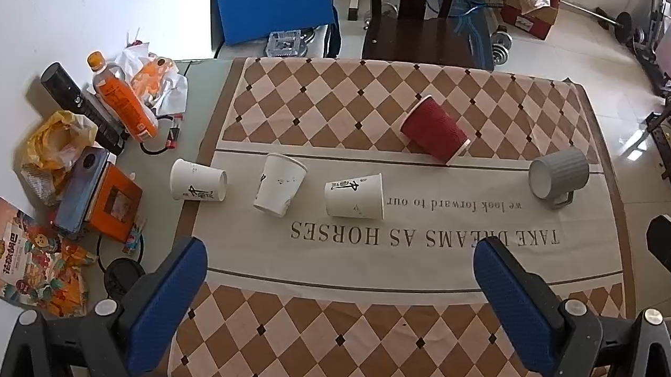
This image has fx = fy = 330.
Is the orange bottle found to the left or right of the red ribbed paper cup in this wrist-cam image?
Left
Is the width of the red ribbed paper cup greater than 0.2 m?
No
